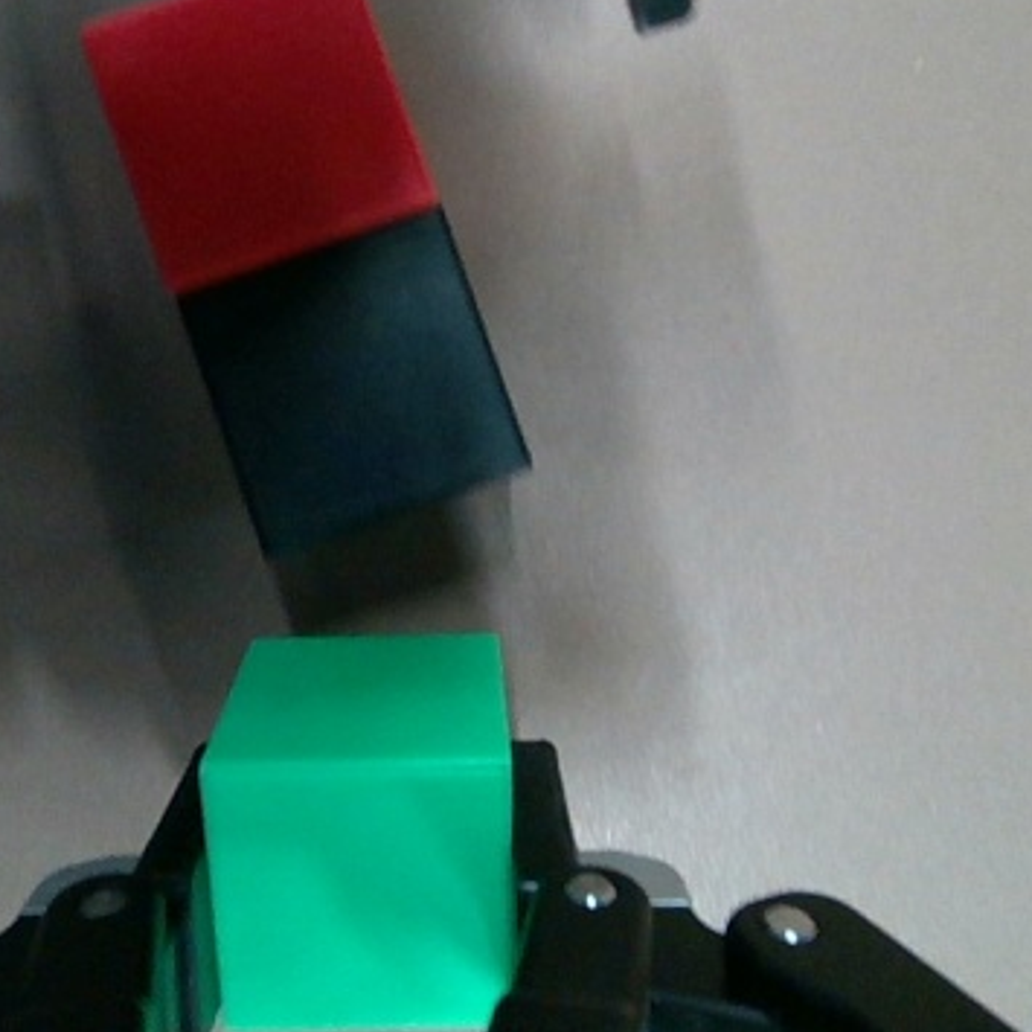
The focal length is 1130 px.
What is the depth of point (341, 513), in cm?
13.3
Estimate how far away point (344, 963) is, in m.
0.12
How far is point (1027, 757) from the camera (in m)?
0.17
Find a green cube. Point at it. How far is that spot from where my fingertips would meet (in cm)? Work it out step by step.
Where the fingertips would meet: at (375, 800), depth: about 16.4 cm
Green cube: at (361, 751), depth: about 11.9 cm
Forward = object depth - fingertip depth = 11.9 - 16.4 = -4.5 cm
Right of the fingertips: about 0.2 cm
Down from the fingertips: about -2.2 cm
Distance = sqrt(forward^2 + right^2 + down^2) = sqrt((-4.5)^2 + 0.2^2 + (-2.2)^2) = 5.0 cm
